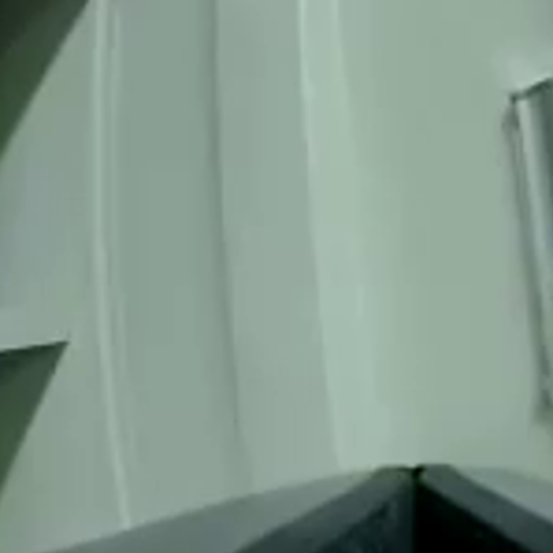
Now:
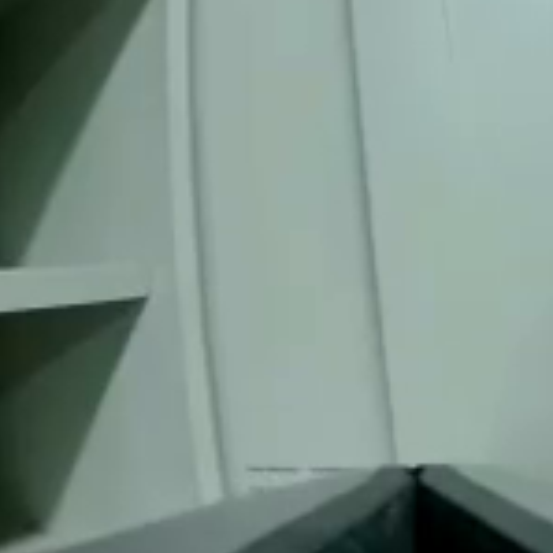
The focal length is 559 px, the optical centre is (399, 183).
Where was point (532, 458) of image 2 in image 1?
hidden
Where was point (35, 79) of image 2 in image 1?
out of view
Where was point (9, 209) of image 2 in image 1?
out of view
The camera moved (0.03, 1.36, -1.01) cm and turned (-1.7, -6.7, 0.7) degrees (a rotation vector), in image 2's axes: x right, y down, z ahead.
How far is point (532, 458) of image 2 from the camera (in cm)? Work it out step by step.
Match in image 1: hidden, so can't triangulate
Depth by eye ≈ 24.5 cm
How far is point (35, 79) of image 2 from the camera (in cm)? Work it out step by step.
Match in image 1: out of view, so can't triangulate
Depth by eye ≈ 38.7 cm
